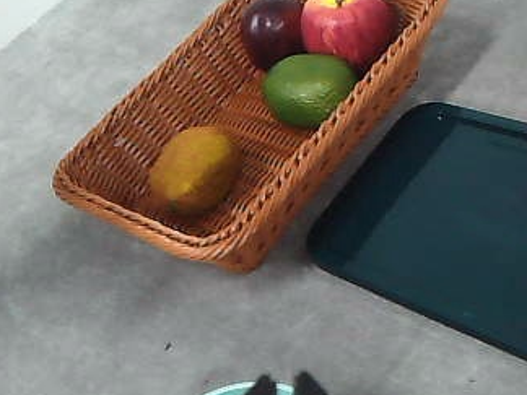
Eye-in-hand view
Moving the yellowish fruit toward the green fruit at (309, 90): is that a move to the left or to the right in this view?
right
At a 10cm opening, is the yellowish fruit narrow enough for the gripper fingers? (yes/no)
yes
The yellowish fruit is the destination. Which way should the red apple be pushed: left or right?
left
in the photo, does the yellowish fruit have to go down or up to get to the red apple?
up
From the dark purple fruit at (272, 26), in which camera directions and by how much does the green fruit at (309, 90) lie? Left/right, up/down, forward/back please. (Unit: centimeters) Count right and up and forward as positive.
(2.7, -5.9, -5.4)
